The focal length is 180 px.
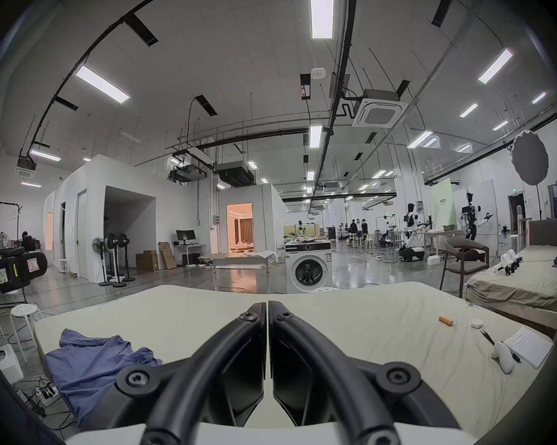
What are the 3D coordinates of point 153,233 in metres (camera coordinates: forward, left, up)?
(4.922, 3.968, -0.347)

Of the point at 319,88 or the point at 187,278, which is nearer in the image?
the point at 187,278

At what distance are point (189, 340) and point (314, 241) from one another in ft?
6.535

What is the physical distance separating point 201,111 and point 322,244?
239.38 inches

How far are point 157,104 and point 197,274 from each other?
563.7cm

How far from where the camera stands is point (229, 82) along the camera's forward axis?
4.167m

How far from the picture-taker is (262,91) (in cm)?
474.4

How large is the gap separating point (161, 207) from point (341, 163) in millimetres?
9154

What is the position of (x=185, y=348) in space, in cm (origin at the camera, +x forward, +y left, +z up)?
(50.0, 32.8, -45.4)

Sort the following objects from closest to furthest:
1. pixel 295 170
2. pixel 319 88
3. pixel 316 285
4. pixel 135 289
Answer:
pixel 316 285, pixel 135 289, pixel 319 88, pixel 295 170

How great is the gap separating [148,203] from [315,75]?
5.850 metres

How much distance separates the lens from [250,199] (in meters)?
7.509

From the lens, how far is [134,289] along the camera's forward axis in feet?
8.761

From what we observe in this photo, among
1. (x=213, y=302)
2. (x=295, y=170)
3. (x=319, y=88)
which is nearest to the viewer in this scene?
(x=213, y=302)

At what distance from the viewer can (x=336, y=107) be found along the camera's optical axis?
11.277 feet

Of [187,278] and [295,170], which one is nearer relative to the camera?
[187,278]

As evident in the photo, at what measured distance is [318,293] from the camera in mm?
1129

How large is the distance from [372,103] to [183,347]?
13.732 feet

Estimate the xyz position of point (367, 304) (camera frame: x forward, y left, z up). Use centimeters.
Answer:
(82.9, -47.3, -42.8)

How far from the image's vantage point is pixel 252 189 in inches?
297.08

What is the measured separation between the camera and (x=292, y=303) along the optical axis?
98.2 cm

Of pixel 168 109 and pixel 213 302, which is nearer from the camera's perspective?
pixel 213 302

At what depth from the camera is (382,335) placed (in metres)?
0.522
